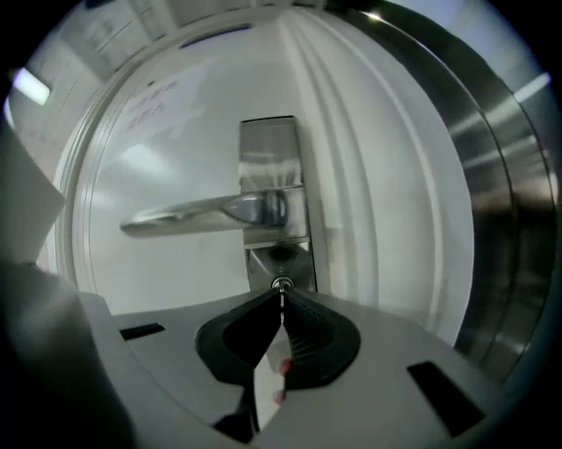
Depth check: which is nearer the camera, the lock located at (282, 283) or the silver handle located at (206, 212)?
the silver handle

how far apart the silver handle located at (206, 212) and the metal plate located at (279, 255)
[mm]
76 mm

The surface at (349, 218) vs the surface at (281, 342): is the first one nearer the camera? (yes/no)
yes

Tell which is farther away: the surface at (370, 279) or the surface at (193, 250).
the surface at (193, 250)

